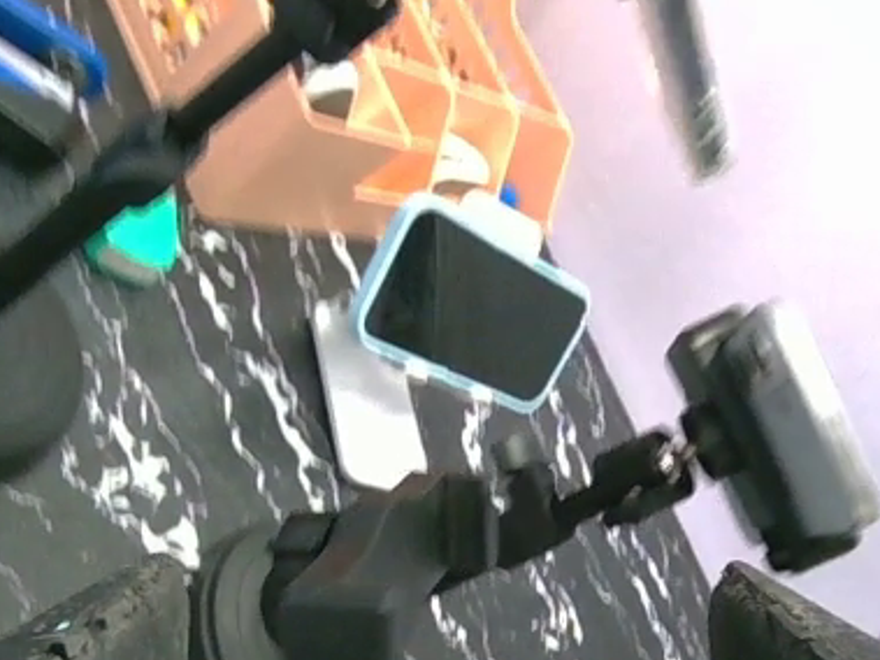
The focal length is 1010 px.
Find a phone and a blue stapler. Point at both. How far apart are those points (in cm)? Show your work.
Phone: pixel (467, 307), depth ≈ 50.8 cm
Blue stapler: pixel (3, 68), depth ≈ 42.7 cm
Gap across the image ≈ 22.0 cm
Depth gap = 50.8 - 42.7 = 8.1 cm
Distance = √(gap across the image² + depth gap²) = √(22.0² + 8.1²) = 23.4 cm
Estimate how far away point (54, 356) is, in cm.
39.4
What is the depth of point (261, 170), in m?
0.508
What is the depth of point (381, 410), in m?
0.563
